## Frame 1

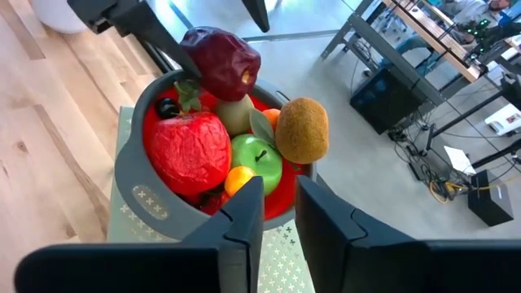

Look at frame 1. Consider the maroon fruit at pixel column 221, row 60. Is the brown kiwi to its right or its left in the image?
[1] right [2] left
[1] right
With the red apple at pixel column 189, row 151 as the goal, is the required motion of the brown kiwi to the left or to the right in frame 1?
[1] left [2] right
[1] left
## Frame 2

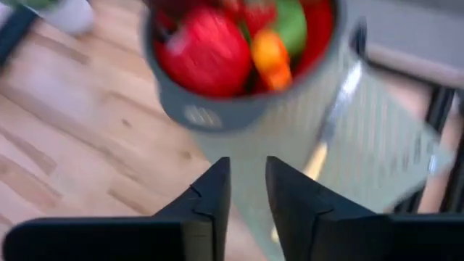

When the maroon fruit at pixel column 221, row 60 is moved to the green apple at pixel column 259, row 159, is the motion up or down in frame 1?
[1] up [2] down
[2] down
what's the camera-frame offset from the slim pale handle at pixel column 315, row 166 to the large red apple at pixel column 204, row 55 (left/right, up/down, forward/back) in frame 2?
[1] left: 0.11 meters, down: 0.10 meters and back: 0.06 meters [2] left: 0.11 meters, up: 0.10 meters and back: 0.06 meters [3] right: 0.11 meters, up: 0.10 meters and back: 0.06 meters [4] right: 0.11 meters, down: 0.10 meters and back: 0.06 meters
[2] left: 0.11 meters, up: 0.10 meters and back: 0.06 meters
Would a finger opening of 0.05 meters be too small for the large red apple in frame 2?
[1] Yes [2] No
[1] Yes
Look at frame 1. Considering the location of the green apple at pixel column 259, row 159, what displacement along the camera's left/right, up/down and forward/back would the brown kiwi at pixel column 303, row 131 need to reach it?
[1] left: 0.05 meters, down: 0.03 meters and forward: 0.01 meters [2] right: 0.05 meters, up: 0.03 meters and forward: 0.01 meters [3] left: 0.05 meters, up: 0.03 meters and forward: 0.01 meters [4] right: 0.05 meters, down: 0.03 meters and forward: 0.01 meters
[1] left: 0.05 meters, down: 0.03 meters and forward: 0.01 meters
